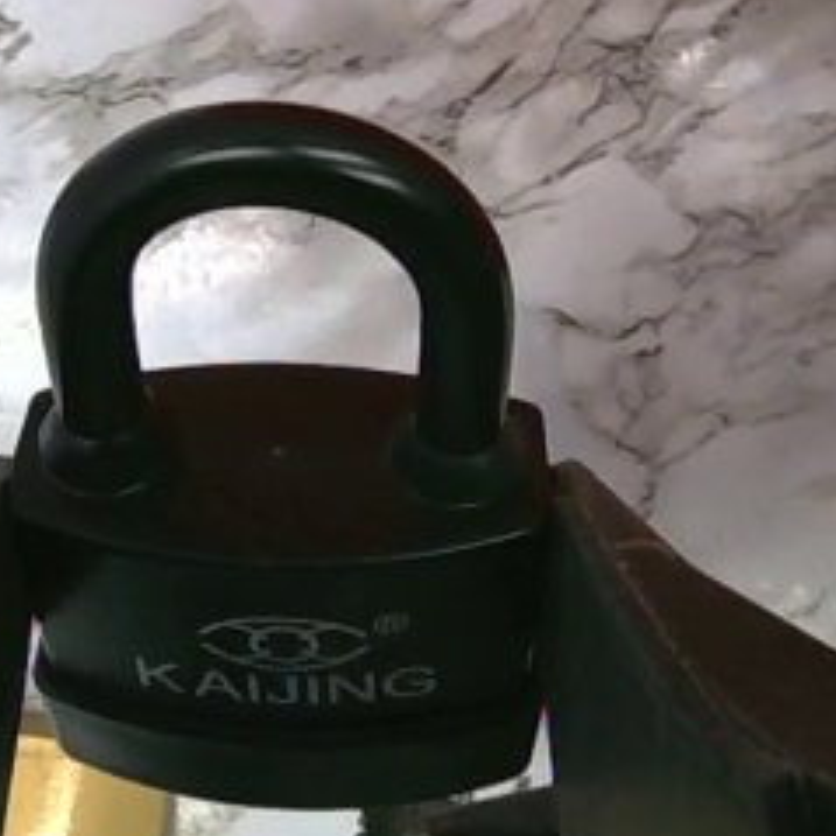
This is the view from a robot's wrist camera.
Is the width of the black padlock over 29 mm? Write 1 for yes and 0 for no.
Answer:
1
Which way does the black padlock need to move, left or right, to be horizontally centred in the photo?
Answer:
Right.
